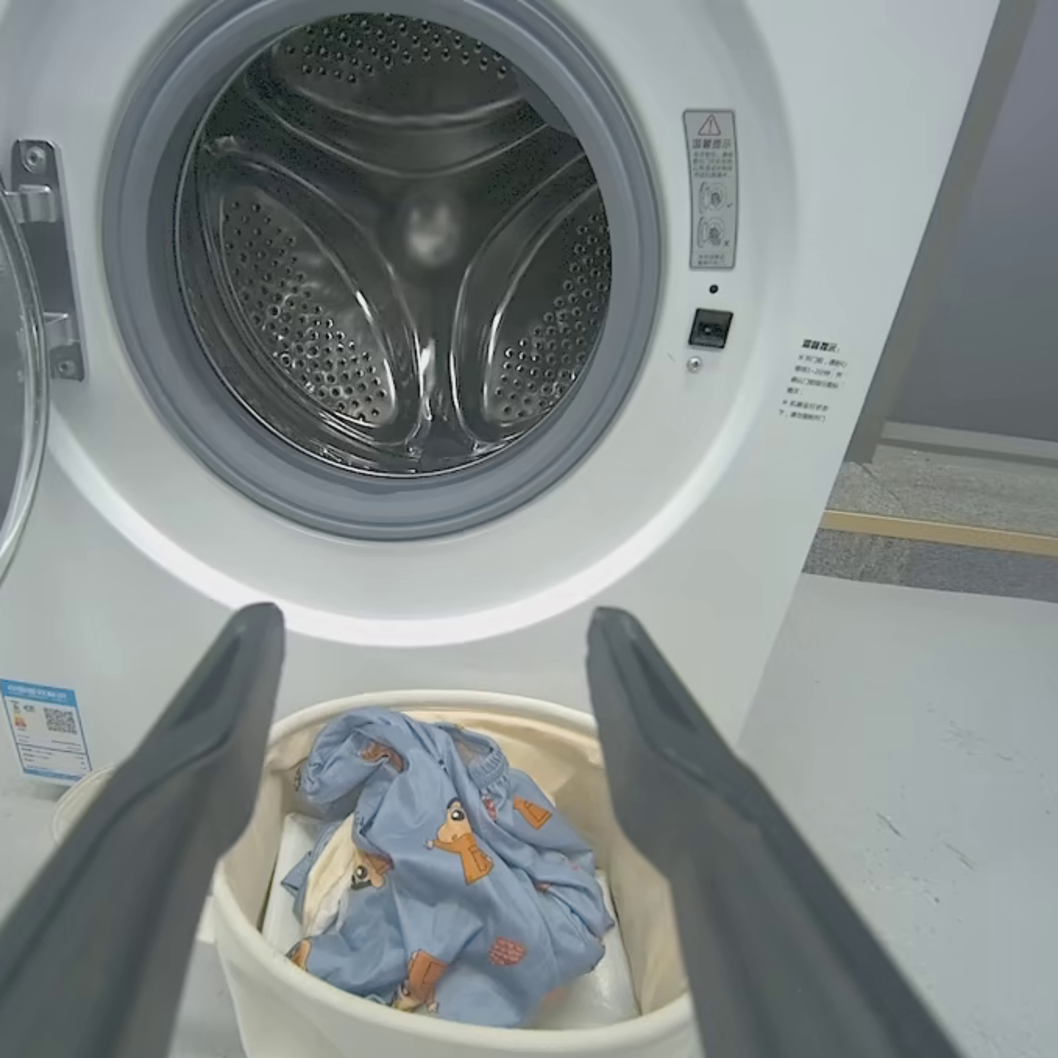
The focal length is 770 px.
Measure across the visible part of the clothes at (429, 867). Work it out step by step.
True span ~ 19.5 cm
Edge pixels: (313, 841), (606, 908)
Span in the image = sqrt((606 - 313)**2 + (908 - 841)**2) = 301 px
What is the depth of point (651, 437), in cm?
50.0
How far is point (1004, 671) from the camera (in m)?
1.06
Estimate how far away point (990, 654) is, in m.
1.09
